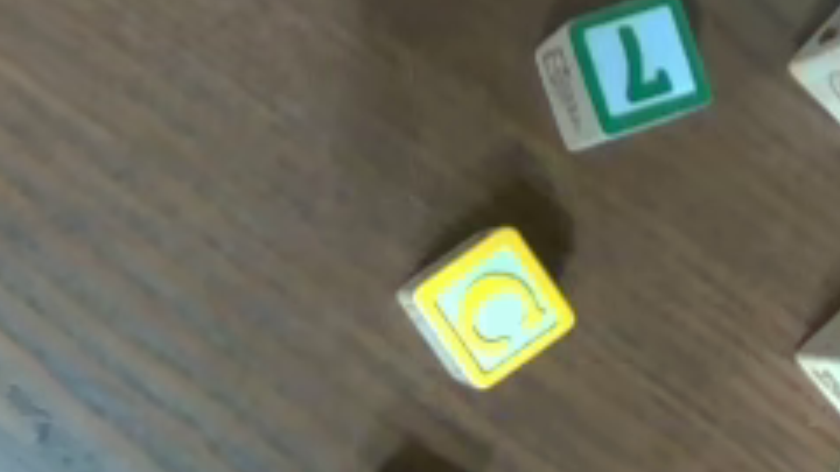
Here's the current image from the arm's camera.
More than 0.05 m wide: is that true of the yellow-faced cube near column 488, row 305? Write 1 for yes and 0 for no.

0

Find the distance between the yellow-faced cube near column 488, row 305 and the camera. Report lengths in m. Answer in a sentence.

That's 0.275 m.

